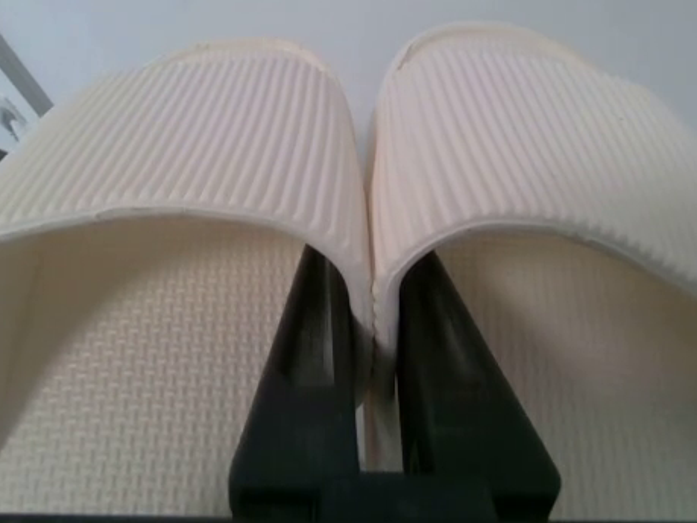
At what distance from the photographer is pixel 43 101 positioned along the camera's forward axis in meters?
0.699

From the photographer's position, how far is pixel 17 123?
31.21 inches

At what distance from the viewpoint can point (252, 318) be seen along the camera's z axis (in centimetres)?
21.3

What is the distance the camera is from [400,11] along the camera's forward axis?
0.385 metres

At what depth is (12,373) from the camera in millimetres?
187
